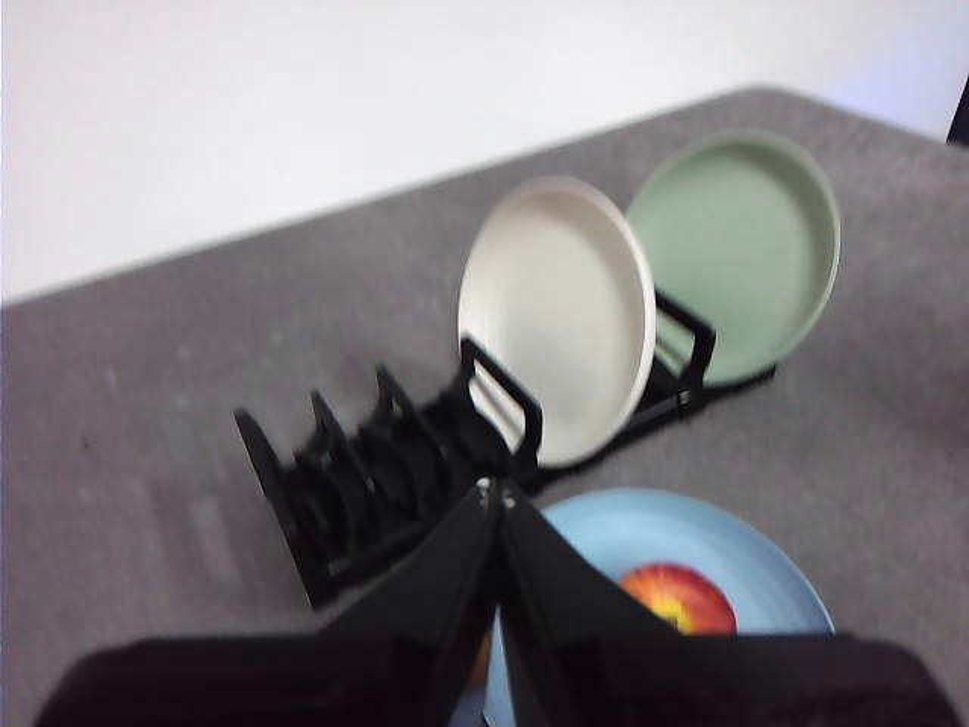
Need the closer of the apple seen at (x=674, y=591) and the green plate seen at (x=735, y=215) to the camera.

apple

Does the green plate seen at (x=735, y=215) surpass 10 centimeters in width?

Yes

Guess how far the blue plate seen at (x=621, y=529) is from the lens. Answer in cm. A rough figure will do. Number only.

46

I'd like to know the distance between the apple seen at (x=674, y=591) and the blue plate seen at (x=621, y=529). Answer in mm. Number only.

96

